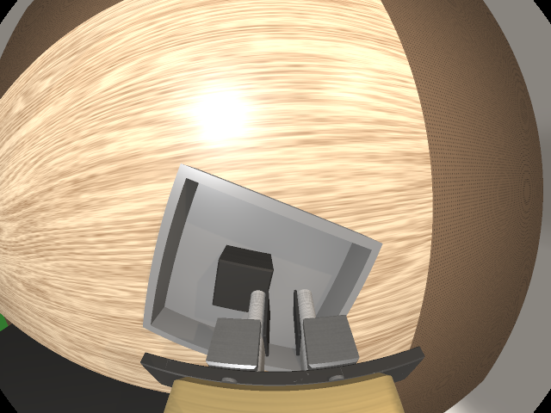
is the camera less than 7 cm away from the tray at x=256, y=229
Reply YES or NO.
NO
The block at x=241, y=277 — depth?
12.9 cm.
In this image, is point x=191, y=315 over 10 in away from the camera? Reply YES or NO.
NO
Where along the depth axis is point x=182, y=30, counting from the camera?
Roughly 14.3 cm.
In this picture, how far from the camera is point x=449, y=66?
Maybe 89.6 cm.
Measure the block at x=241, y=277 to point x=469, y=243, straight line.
Looks like 172.4 cm.
